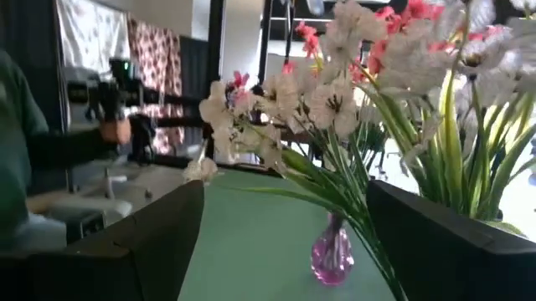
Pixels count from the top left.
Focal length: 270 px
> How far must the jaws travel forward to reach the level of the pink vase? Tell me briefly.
219 millimetres or so.
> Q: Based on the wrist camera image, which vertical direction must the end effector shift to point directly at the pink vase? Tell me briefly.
Camera frame says down.
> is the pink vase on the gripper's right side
Yes.
